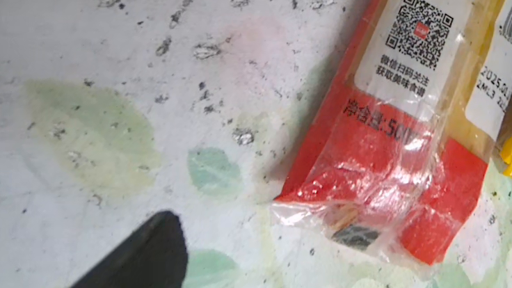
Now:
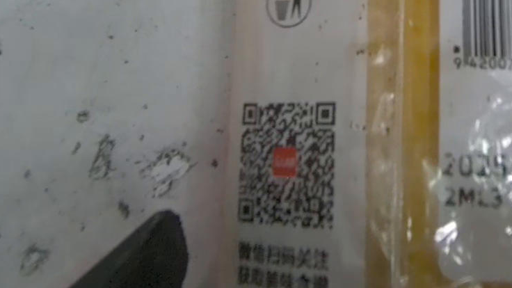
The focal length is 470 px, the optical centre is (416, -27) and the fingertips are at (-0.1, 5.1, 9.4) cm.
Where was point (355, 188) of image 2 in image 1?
[449, 59]
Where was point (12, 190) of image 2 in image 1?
out of view
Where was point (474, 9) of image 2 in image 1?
out of view
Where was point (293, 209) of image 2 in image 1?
[418, 53]
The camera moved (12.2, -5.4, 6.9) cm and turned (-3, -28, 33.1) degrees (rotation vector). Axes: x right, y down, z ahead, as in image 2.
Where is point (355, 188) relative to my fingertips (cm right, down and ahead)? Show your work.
Match in image 1: (449, 59)
Lens distortion: small
With the camera's turn undone = (449, 59) rotated by (3, 28, -33.1) degrees = (741, -63)
Shift in x = 741 − 355 = 386 px
Pixels from centre = 741 − 416 = 325 px
Depth = (focal length × move right − pixels from centre × move ahead) / shift = (470 × 12.2 − 325 × 6.9) / 386 = (5734 − 2242.5) / 386 = 3491.5 / 386 = 9.0 cm
Right of the camera ≈ -1.2 cm
Down from the camera ≈ 3.9 cm
Offset = (right, down, depth) − fingertips = (-1.2, 3.9, 9.0) − (-0.1, 5.1, 9.4) = (-1.1, -1.2, -0.4) cm
Is that point where the fingertips would close? maybe
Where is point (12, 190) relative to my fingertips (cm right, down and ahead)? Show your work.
Match in image 1: out of view, so can't triangulate
Depth by eye ≈ 11.4 cm
Right of the camera ≈ -9.8 cm
Down from the camera ≈ 4.9 cm
Offset = (right, down, depth) − fingertips = (-9.8, 4.9, 11.4) − (-0.1, 5.1, 9.4) = (-9.7, -0.2, 2.0) cm
Is that point where the fingertips would close? no
